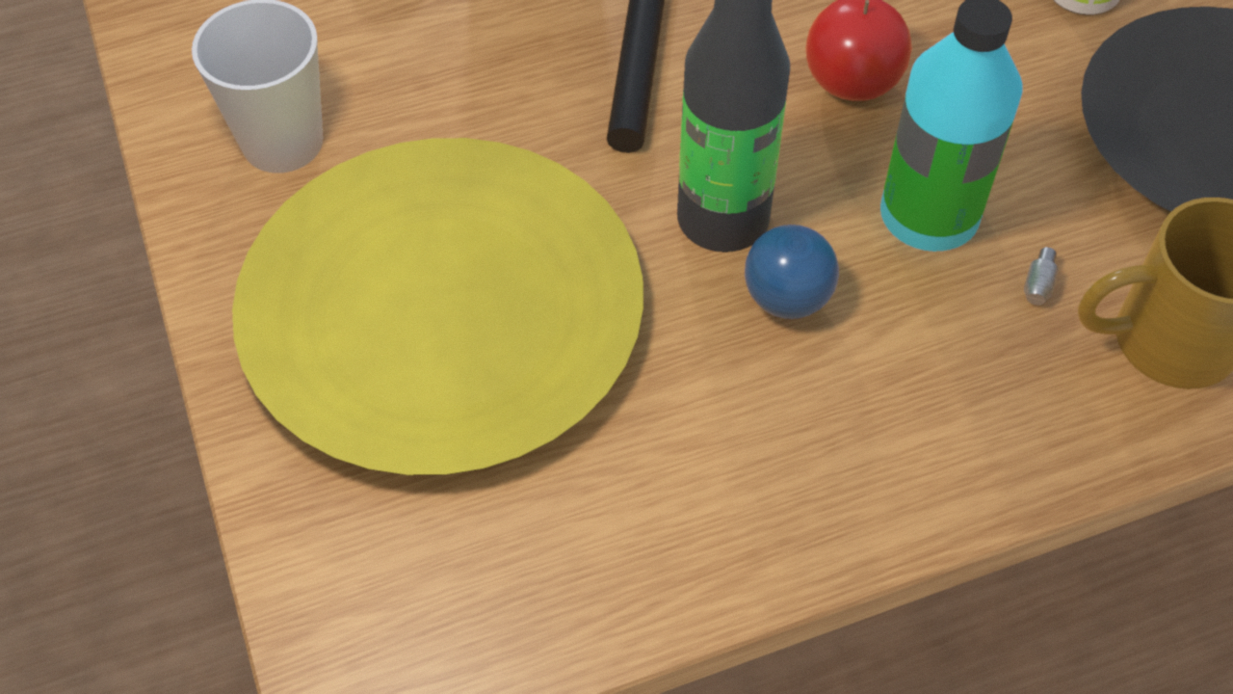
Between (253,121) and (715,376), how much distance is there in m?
0.327

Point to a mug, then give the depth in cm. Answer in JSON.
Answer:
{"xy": [1169, 307], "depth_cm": 84.7}

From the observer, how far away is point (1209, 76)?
1.025m

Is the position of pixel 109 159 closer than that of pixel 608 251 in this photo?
No

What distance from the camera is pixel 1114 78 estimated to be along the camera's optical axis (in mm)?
1010

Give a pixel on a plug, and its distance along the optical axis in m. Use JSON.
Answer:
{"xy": [1041, 277], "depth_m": 0.917}

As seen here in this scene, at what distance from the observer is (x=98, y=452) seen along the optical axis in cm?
166.5

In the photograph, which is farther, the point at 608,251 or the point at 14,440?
the point at 14,440

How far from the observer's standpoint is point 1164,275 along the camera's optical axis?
0.839m

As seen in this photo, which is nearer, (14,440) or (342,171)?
(342,171)

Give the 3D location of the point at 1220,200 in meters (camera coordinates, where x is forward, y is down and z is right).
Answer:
(0.858, -0.083, 0.346)

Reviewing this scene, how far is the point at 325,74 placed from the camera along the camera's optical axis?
1.033m

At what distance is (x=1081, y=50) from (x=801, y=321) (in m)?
0.309

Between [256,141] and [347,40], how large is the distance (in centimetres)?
13.5

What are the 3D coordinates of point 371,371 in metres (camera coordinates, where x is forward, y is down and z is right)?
(0.897, 0.015, -0.147)

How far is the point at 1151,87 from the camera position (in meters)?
1.019

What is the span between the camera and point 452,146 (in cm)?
97.1

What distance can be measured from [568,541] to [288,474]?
0.549 ft

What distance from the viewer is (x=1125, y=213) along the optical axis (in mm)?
966
